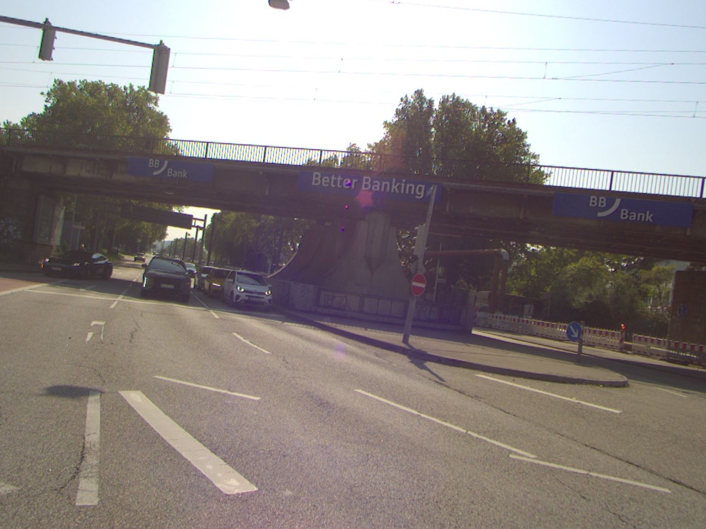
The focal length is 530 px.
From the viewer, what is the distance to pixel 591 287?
37113mm

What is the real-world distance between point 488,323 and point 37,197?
3128cm

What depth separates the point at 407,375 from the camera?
10201mm

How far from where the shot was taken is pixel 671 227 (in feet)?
73.1

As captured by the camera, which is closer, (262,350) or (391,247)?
(262,350)

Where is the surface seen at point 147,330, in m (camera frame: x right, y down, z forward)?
(-4.46, 1.38, 11.36)

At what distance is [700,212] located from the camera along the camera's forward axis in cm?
2107

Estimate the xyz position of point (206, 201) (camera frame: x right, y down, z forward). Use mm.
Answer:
(-10059, -4136, 36405)

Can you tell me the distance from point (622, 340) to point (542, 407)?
24130mm

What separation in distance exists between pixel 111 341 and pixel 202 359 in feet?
6.11

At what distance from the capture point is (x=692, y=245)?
2358 centimetres

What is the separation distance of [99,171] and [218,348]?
23501 mm

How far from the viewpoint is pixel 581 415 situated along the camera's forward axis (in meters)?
8.41

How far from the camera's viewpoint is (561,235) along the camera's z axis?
1045 inches

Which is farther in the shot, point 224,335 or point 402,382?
point 224,335

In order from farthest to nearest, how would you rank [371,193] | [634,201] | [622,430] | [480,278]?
[480,278] → [371,193] → [634,201] → [622,430]

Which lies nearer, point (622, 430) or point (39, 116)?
point (622, 430)

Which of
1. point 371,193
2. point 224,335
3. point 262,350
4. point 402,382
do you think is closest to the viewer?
point 402,382

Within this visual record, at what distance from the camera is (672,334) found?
95.3 ft

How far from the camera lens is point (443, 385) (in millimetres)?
9614

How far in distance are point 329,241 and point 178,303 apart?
10.6m

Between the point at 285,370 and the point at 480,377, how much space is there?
4473mm

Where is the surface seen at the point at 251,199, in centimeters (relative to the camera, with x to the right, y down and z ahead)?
(-556, -342, 2894)
